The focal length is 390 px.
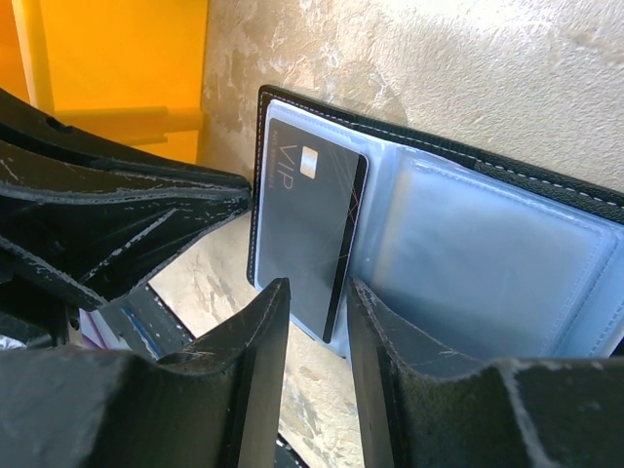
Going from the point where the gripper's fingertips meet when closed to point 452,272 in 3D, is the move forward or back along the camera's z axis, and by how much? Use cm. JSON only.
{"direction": "back", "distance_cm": 3.1}

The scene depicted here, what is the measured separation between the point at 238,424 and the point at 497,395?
4.7 cm

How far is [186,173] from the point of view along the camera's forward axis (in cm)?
16.4

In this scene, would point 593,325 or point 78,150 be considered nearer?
point 593,325

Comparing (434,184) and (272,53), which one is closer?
(434,184)

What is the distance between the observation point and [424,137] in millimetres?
121

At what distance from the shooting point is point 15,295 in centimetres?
14.5

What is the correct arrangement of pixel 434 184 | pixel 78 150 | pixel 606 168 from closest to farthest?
pixel 606 168 → pixel 434 184 → pixel 78 150

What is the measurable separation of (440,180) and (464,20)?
44 millimetres

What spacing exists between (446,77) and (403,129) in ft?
0.066

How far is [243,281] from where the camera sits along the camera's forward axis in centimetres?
22.5

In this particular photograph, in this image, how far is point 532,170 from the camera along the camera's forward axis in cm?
10.2

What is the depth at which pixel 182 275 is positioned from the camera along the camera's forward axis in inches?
11.15

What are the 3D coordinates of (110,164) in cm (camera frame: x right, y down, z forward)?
(-8.0, -2.9, 14.5)

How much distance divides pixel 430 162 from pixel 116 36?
5.49 inches

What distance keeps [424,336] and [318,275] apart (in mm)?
77

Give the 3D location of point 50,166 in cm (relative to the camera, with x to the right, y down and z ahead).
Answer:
(-8.9, -2.4, 12.5)

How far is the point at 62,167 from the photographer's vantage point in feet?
0.422

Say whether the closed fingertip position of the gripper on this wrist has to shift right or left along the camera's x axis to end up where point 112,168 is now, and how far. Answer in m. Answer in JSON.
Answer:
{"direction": "left", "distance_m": 0.078}

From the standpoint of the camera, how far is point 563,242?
3.76 inches

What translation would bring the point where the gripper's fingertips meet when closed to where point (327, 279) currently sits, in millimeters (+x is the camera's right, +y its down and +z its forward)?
(4, -2, 8)

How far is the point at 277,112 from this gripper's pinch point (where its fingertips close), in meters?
0.072

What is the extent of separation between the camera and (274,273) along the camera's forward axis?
0.602 feet

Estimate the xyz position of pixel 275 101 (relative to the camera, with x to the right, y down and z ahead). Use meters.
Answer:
(-0.018, -0.057, 0.158)

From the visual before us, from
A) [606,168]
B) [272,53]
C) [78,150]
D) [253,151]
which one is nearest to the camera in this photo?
[606,168]

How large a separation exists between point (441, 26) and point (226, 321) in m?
0.102

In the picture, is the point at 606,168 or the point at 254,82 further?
the point at 254,82
